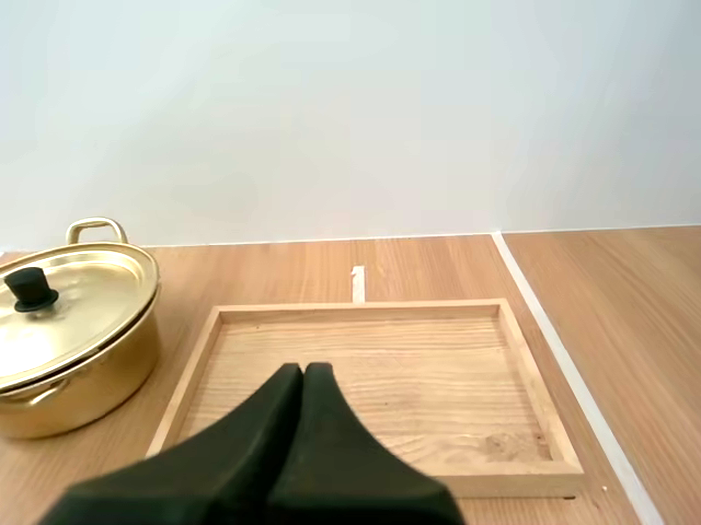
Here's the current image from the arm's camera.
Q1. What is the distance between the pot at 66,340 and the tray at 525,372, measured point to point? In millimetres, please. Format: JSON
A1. {"value_mm": 319}

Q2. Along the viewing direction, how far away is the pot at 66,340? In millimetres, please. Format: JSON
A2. {"value_mm": 280}

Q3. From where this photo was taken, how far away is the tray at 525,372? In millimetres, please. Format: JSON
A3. {"value_mm": 309}

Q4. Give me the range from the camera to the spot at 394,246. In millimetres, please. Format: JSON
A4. {"value_mm": 495}

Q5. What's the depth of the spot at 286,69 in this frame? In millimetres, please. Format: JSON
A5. {"value_mm": 398}

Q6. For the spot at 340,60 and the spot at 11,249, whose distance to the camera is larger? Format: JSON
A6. {"value": "spot at 11,249"}

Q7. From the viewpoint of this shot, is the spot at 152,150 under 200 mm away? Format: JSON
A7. {"value": false}

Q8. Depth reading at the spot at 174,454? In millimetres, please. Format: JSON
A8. {"value_mm": 63}

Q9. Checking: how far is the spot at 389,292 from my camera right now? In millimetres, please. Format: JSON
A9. {"value_mm": 423}

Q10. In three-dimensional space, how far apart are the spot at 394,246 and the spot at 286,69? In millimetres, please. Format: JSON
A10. {"value_mm": 220}

